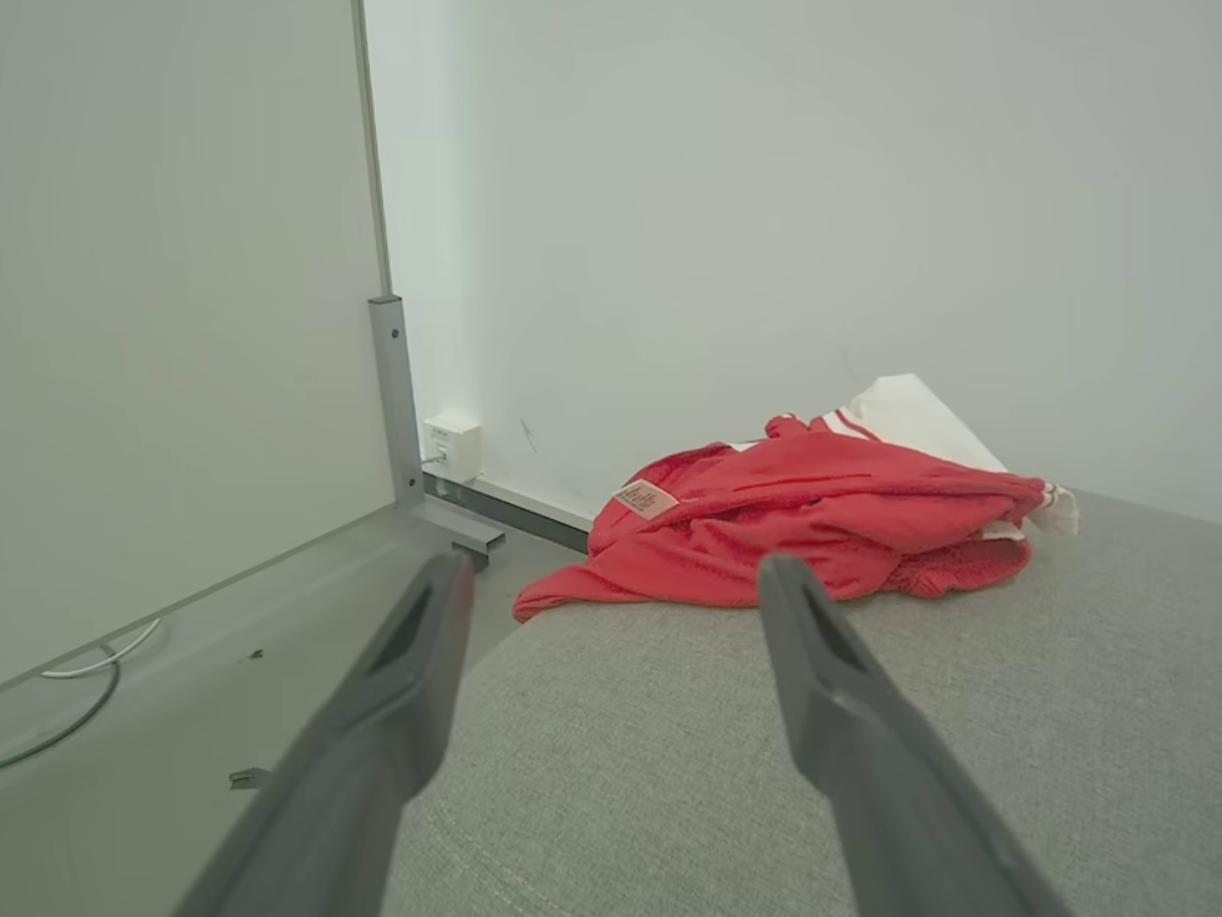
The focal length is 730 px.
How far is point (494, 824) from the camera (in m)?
0.285
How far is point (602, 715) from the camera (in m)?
0.323
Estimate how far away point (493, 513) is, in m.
1.151
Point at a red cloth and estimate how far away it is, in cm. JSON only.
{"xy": [860, 504], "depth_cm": 34.4}
